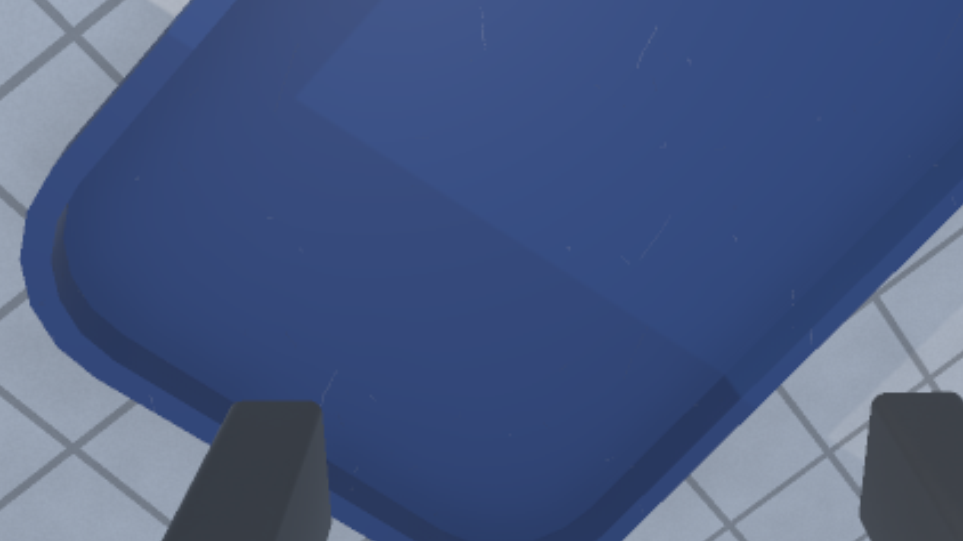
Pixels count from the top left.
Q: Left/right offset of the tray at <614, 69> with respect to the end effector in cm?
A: 0.9 centimeters right
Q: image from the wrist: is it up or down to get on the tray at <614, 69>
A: Up
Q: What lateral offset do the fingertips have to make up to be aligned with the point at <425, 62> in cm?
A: 3.2 centimeters left
